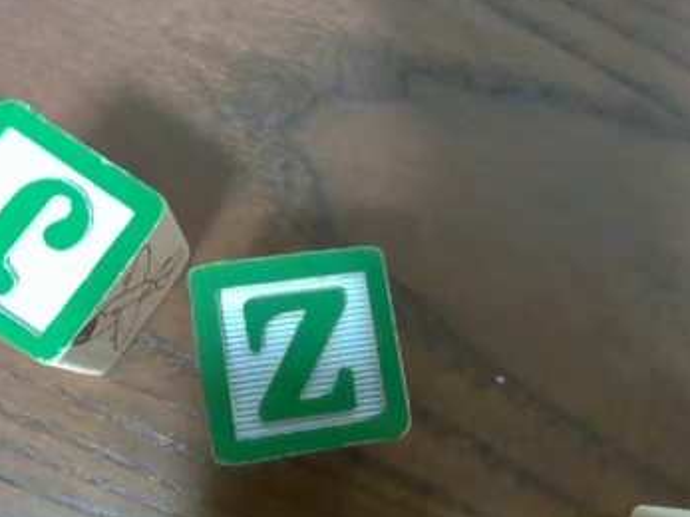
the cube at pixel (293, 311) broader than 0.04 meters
no

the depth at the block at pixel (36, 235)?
roughly 0.093 meters

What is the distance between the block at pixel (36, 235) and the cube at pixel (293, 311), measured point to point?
roughly 0.038 meters

